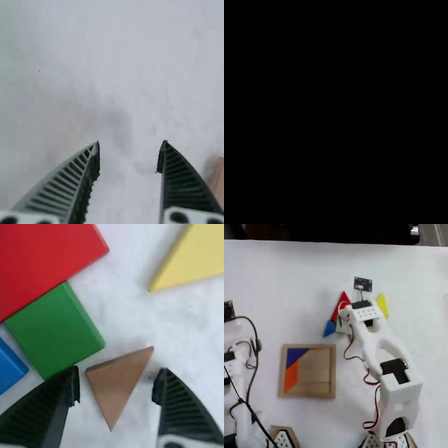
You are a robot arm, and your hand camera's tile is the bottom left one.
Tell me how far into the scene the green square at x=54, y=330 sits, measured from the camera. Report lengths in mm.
122 mm
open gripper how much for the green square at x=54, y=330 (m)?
0.038 m
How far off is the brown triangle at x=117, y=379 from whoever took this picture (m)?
0.124 m
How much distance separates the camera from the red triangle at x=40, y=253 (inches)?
4.5 in
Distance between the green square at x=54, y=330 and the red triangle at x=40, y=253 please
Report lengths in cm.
3.6 cm
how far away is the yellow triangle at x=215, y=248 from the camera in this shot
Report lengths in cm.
10.3 cm
